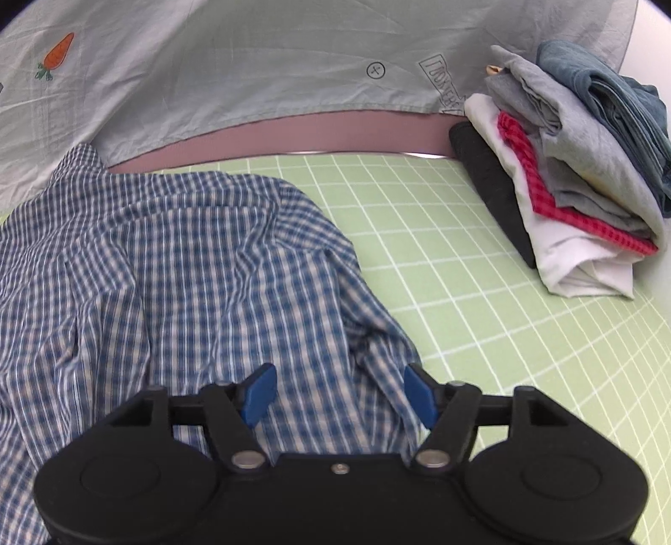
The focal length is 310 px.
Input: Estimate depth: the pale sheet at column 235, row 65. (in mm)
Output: From the viewpoint of this photo, the pale sheet at column 235, row 65 is 319 millimetres away.
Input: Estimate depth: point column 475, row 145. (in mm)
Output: From the viewpoint of this photo, point column 475, row 145 is 413 millimetres away.
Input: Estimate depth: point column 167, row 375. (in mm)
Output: From the viewpoint of this photo, point column 167, row 375 is 177 millimetres away.
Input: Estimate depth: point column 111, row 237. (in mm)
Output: From the viewpoint of this photo, point column 111, row 237 is 215 millimetres away.
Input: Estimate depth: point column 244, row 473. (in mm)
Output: From the viewpoint of this photo, point column 244, row 473 is 49 millimetres away.
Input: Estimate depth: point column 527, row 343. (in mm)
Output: From the viewpoint of this photo, point column 527, row 343 is 241 millimetres away.
